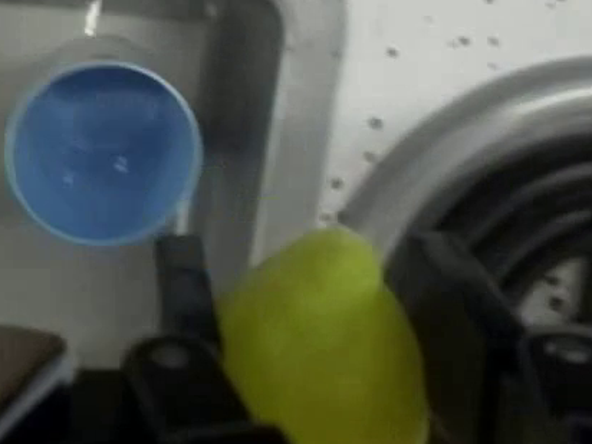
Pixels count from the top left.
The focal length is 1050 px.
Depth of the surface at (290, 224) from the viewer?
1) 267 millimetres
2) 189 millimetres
1
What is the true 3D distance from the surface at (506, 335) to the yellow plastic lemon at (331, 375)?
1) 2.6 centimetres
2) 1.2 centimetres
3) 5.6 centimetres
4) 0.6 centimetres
1
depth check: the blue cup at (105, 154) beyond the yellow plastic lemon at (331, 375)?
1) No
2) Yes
2
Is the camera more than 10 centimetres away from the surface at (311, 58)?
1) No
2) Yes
2
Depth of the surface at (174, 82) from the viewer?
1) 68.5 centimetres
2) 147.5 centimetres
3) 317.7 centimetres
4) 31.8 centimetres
4
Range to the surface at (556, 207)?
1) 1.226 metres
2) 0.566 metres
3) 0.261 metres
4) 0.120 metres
3
